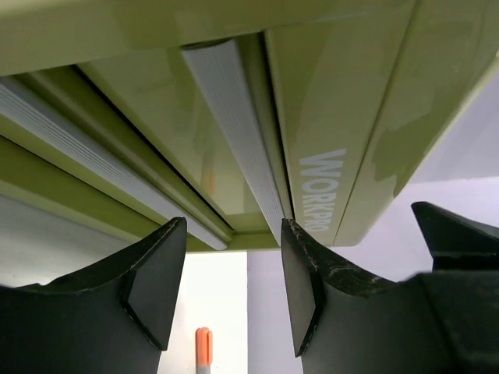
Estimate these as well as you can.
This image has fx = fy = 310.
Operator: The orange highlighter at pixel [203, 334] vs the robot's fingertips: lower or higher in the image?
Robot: Lower.
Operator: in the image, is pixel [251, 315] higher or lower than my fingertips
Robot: Lower.
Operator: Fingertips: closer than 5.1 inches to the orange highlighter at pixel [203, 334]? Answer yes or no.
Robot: No.
